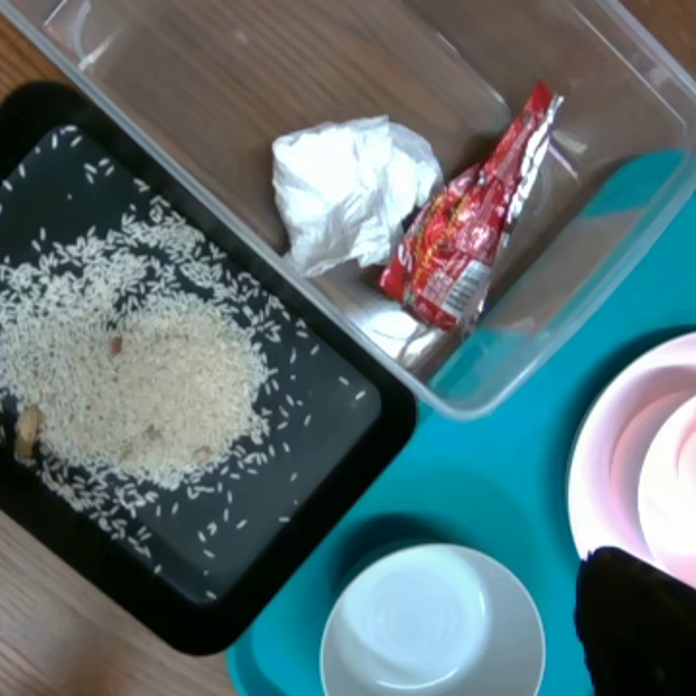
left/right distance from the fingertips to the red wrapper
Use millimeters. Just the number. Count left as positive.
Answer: -87
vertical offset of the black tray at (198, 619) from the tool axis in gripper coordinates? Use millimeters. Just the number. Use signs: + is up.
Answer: -225
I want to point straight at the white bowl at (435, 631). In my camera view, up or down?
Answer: down
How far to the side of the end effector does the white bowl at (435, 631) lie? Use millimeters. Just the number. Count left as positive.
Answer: -92
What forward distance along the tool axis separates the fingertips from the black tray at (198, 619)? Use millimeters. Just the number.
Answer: 184
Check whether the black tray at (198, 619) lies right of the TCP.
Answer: No
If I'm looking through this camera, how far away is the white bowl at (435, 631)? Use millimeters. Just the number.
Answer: 370
